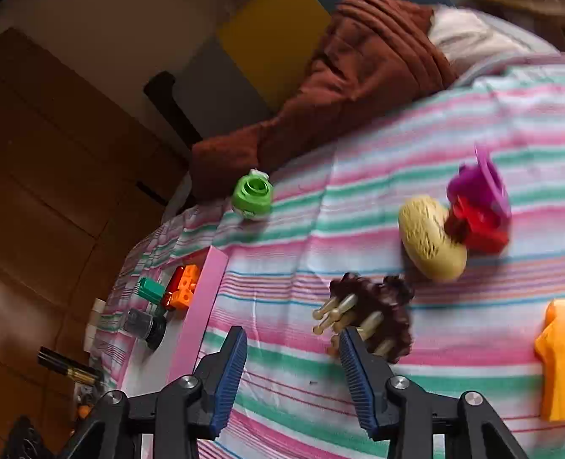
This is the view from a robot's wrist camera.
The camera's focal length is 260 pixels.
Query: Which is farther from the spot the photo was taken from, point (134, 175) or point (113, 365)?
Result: Point (134, 175)
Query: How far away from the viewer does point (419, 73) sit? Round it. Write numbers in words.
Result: Twenty-seven centimetres
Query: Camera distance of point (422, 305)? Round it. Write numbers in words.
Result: Fifteen centimetres
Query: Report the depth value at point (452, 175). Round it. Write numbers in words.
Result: Nineteen centimetres
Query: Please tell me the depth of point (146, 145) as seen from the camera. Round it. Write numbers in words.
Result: One hundred forty centimetres
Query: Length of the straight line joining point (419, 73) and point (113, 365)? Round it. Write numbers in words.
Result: Seventy-nine centimetres
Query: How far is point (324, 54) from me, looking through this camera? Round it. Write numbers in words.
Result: Thirty-eight centimetres
